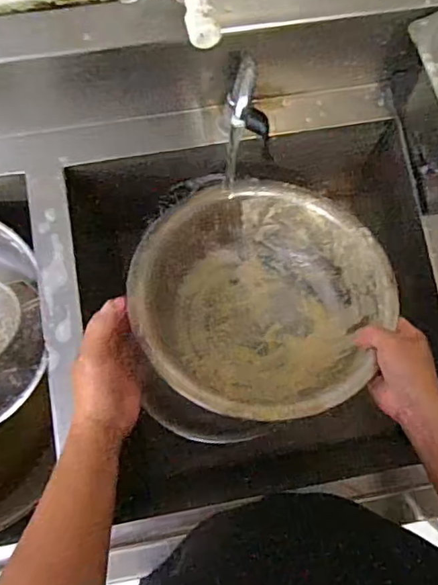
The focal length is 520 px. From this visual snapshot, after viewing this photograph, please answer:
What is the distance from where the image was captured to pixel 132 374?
0.566m

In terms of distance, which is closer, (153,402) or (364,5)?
(364,5)

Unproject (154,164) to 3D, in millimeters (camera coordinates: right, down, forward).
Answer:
(-88, -176, 735)

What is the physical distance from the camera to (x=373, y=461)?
0.712m

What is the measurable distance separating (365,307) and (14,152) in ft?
1.654

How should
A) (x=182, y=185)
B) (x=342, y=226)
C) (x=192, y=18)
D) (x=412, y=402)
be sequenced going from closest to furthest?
(x=192, y=18), (x=412, y=402), (x=342, y=226), (x=182, y=185)

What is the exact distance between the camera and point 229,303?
0.710 metres

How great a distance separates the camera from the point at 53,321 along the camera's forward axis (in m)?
0.674

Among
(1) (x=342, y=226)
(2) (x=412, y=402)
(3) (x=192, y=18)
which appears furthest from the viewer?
(1) (x=342, y=226)

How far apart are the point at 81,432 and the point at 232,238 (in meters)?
0.336

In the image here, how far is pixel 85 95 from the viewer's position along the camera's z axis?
2.297 feet

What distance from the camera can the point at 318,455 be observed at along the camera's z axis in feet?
2.455

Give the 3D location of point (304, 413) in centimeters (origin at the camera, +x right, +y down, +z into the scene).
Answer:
(9.1, 12.7, 53.8)

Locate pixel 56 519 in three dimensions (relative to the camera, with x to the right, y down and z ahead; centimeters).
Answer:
(-13.8, 19.4, 45.2)

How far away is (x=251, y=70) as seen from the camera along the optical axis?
0.531 metres

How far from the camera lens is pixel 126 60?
69.1 centimetres

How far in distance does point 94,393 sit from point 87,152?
0.358m

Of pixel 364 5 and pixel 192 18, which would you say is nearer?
pixel 192 18

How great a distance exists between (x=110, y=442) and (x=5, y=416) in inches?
12.39

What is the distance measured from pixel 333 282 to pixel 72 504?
427 millimetres

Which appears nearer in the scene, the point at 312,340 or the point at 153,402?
the point at 312,340

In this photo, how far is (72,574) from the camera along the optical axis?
43.5 centimetres

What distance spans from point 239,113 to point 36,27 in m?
0.241
